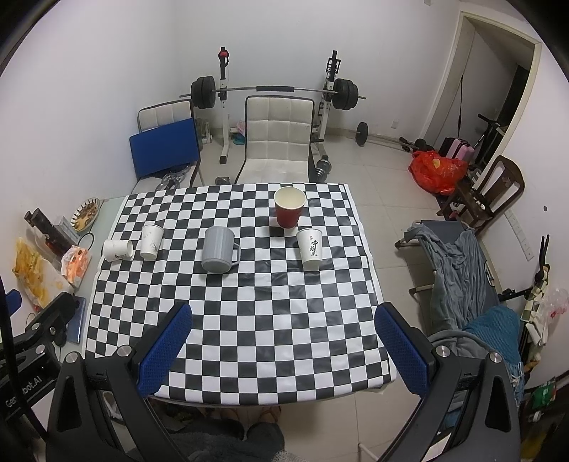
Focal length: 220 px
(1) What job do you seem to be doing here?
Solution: Probably handling or arranging cups.
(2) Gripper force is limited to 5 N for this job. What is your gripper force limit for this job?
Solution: My gripper force limit is 5 N.
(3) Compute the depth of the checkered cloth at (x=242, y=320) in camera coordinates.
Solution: 53.3 centimeters.
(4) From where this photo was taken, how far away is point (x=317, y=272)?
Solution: 62.8 centimeters.
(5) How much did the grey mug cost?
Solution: Can't tell from the photo.
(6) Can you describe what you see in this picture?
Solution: A table with a black-and-white checkered cover holds several cups and a grey mug, with black robot arms at the edges, chairs around it, and a barbell on a rack behind.
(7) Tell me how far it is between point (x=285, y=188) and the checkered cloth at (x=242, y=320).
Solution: 40.3 centimeters.
